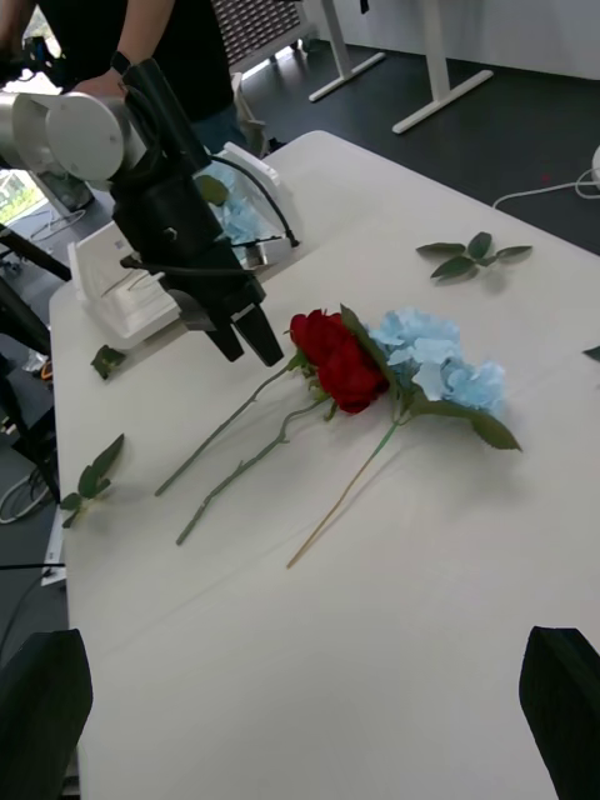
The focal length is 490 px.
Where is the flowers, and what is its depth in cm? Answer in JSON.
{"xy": [335, 360], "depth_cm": 52.6}
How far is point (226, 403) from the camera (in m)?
0.649
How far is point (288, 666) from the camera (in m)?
0.414
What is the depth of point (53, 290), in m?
2.905
